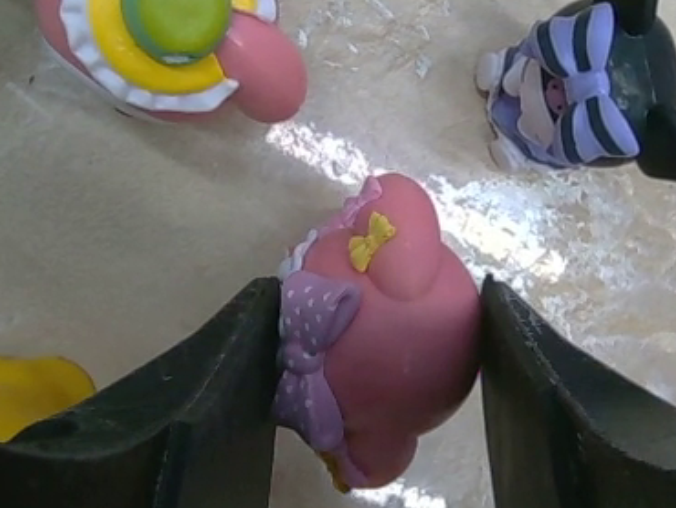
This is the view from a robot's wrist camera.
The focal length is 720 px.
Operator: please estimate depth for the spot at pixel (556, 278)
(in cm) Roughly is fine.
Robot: 19 cm
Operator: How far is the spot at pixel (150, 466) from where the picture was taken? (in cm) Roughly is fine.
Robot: 7 cm
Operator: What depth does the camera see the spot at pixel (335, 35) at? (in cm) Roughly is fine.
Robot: 17 cm
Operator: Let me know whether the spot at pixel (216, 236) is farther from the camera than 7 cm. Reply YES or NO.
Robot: YES
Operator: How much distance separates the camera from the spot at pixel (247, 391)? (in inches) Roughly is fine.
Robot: 4 in
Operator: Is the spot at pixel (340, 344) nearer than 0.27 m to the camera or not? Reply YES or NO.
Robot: YES
